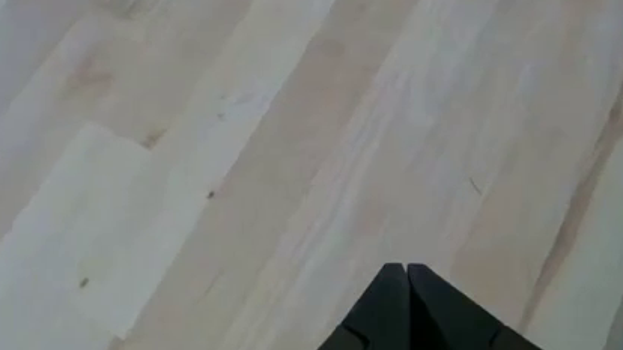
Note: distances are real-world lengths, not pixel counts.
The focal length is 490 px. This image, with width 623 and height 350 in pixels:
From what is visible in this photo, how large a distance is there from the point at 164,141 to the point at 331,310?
0.142 m

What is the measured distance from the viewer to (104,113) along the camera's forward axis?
1.023ft

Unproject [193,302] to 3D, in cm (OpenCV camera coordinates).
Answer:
(-6.5, 7.1, 27.5)

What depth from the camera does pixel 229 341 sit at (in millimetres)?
268

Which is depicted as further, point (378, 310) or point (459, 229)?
point (459, 229)

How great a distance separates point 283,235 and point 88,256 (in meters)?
0.112

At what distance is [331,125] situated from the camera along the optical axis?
0.979 feet

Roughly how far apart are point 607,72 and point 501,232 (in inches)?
5.01

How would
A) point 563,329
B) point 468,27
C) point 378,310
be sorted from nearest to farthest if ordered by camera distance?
point 378,310, point 563,329, point 468,27

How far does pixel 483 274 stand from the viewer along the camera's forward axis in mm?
266

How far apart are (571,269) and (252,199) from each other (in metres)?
0.188

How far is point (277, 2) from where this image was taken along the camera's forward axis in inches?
12.81

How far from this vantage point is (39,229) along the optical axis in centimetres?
29.4

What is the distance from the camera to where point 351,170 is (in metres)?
0.290

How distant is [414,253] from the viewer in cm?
27.3

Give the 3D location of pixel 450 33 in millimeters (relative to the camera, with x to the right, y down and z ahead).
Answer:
(90, -91, 310)

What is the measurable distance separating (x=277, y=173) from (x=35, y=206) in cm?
14.2

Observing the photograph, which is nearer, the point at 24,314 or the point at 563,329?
the point at 563,329

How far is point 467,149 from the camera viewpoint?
28.7cm

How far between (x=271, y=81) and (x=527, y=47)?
0.540 feet

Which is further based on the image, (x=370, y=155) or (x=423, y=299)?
(x=370, y=155)

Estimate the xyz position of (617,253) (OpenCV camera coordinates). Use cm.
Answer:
(17.7, 4.5, 26.3)

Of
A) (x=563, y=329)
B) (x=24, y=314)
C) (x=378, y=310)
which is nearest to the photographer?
(x=378, y=310)
